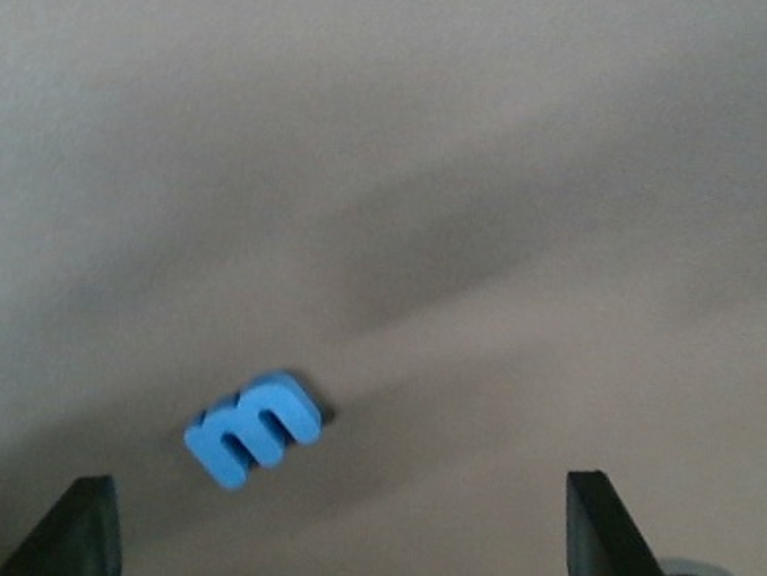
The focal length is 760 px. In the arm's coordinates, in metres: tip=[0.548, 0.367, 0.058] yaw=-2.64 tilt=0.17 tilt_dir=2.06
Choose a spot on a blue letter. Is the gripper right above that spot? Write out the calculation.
Blue letter: pixel (274, 411)
Where the gripper would land: (354, 350)
Gap right in the picture ≈ -0.023 m
Gap up in the picture ≈ -0.015 m
Picture right, in the arm's axes = (cos(yaw), sin(yaw)) = (cos(-2.64), sin(-2.64)) = (-0.877, -0.481)
Picture up, in the arm's axes = (-sin(yaw), cos(yaw)) = (0.481, -0.877)
Move = gap right × picture right + gap up × picture up = -0.023 × (-0.877, -0.481) + (-0.015) × (0.481, -0.877) = (0.013, 0.024) m
Goal = tip + move = (0.548, 0.367) + (0.013, 0.024) = (0.561, 0.391) m
Distance to move = √(0.013² + 0.024²) = 0.027 m
Lined up (within 0.02 m)? 0.027 ≥ 0.02, so no
